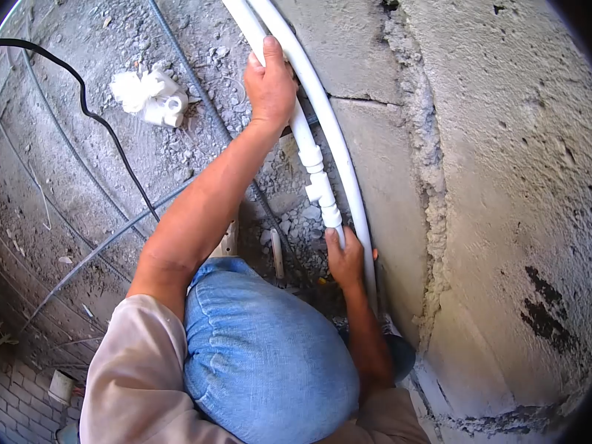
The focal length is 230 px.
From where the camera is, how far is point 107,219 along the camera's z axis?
0.412 meters

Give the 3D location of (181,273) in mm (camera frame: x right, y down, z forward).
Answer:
(-134, 61, 239)

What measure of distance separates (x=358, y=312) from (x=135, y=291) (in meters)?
0.370

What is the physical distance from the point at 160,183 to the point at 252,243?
26.3 cm

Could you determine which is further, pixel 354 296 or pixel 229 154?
pixel 354 296

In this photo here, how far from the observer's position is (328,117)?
30.6cm

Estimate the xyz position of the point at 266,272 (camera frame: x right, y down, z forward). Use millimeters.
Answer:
(-80, 137, 608)

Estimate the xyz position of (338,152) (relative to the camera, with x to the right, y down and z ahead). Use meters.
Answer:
(0.067, -0.108, 0.343)

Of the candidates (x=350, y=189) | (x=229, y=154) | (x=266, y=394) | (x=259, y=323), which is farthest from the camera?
(x=350, y=189)

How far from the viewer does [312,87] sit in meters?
0.277

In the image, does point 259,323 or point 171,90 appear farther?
point 171,90

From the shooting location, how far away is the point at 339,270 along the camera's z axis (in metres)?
0.405

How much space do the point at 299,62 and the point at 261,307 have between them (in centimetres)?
29.6

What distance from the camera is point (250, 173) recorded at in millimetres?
277

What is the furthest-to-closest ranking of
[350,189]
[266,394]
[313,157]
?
[350,189] → [313,157] → [266,394]

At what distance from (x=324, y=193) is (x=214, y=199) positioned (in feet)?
0.612

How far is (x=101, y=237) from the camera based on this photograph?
0.430 metres

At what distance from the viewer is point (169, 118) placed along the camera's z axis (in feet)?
0.983

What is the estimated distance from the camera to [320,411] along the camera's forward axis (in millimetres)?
111

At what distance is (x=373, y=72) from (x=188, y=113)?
31.2 centimetres

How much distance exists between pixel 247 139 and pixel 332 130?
0.442 ft

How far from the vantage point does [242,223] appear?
20.41 inches
